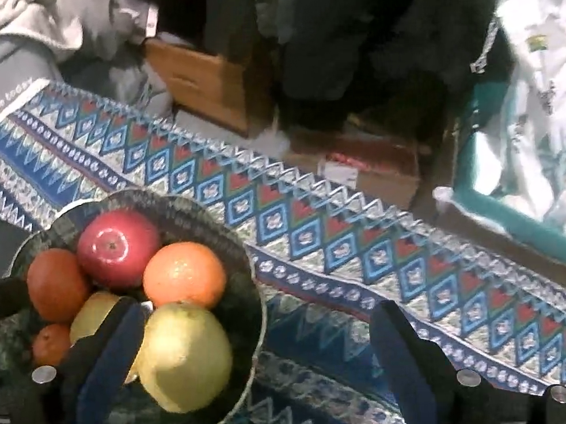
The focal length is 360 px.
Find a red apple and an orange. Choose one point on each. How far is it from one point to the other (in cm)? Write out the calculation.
Red apple: pixel (121, 241), depth: about 27.3 cm
Orange: pixel (185, 272), depth: about 26.0 cm
Offset in the image plane: about 6.0 cm
Depth offset = 27.3 - 26.0 = 1.3 cm
Straight-line distance = sqrt(offset in the image plane^2 + depth offset^2) = sqrt(6.0^2 + 1.3^2) = 6.1 cm
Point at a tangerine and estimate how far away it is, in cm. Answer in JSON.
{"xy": [57, 283], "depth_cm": 25.7}
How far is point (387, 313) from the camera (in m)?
0.102
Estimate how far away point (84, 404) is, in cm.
6.8
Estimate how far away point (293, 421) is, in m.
0.221
